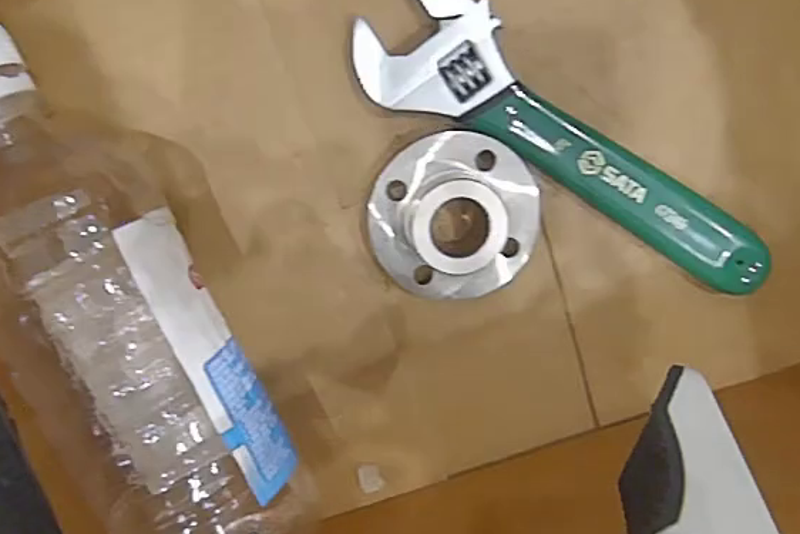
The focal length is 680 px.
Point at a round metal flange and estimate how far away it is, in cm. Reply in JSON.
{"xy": [451, 211], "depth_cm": 22.6}
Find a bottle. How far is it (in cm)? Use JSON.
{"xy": [59, 238], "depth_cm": 17.9}
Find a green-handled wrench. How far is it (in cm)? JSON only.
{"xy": [457, 76], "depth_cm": 20.7}
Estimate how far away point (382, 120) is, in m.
0.22
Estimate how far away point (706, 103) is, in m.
0.22
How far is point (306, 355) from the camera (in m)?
0.25
